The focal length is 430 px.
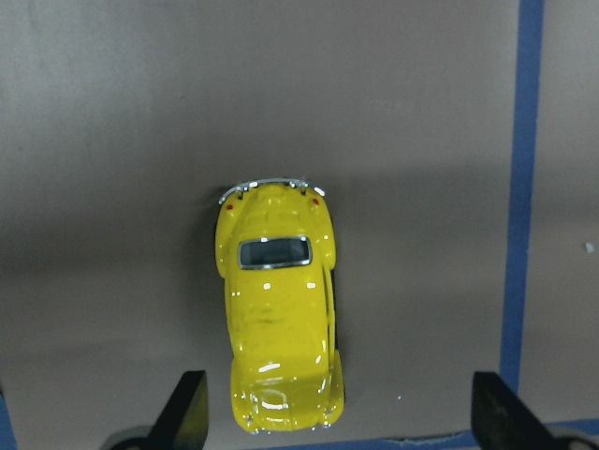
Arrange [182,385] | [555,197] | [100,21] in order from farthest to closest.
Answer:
[555,197] → [100,21] → [182,385]

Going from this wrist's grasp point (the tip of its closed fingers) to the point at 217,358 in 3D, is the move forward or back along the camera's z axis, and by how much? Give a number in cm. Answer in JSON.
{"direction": "forward", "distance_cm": 3.9}

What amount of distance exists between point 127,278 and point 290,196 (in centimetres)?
8.4

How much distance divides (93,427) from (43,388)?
29 millimetres

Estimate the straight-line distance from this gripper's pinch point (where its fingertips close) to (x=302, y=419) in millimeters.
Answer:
20

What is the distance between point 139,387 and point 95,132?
117 millimetres

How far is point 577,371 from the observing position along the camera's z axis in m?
0.209

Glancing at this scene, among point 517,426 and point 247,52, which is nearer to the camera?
point 517,426

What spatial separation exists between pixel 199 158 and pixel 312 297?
7.3 centimetres

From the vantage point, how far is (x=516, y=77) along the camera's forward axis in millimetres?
174

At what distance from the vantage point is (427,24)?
0.552ft

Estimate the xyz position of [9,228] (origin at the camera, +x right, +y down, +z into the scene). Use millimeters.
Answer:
(-123, 2, 181)

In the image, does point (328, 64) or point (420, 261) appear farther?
point (420, 261)

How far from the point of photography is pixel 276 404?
16.2cm

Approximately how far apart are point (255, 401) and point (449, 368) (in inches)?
3.85

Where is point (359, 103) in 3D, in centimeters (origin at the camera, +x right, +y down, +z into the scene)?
(2.3, -4.9, 17.5)

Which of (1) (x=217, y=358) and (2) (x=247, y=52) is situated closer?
(2) (x=247, y=52)

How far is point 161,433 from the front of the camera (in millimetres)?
111

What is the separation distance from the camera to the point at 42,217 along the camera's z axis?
0.592 feet

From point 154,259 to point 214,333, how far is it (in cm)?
4.3

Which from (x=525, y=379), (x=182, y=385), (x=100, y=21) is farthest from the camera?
(x=525, y=379)

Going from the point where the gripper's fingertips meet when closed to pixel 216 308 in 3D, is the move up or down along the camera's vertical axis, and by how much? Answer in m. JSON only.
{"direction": "up", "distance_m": 0.021}

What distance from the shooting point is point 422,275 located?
193 millimetres

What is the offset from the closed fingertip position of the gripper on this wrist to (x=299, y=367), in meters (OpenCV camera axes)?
(-0.013, -0.006, 0.000)

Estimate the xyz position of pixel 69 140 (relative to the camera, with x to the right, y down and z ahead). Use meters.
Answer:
(-0.094, -0.034, 0.174)

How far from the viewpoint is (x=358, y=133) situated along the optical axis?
0.177 m

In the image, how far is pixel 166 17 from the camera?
164 millimetres
